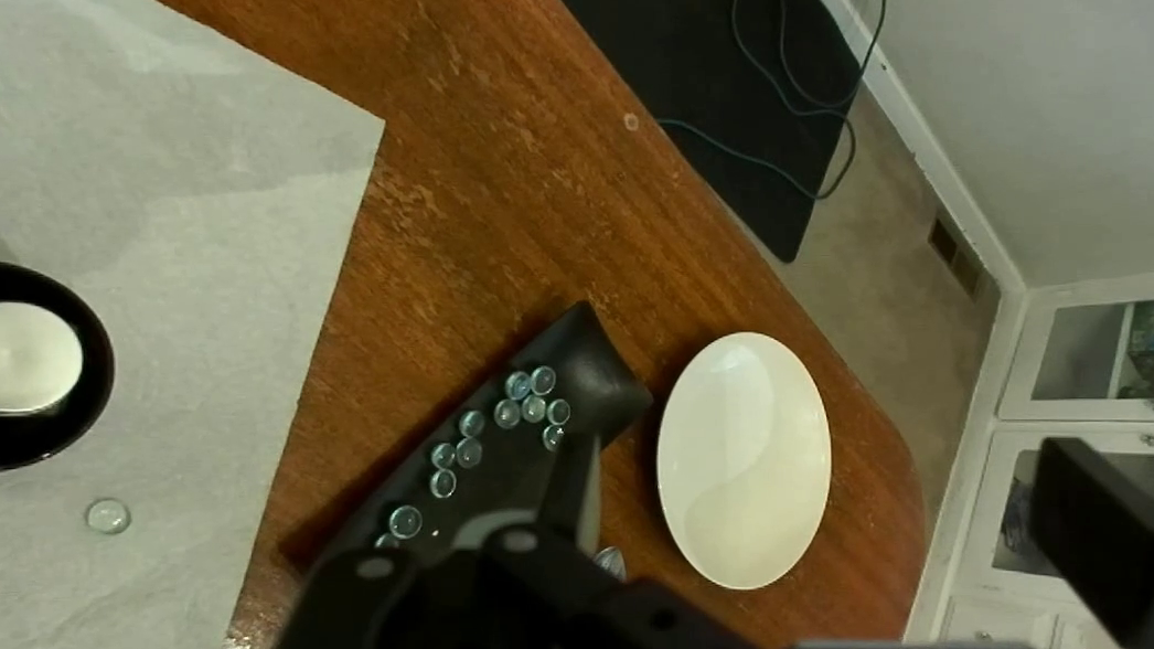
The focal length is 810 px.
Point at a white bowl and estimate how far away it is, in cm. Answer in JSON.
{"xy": [744, 437], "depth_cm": 72.5}
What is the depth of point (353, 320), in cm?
50.2
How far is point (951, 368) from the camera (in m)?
2.542
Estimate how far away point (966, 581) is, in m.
2.329
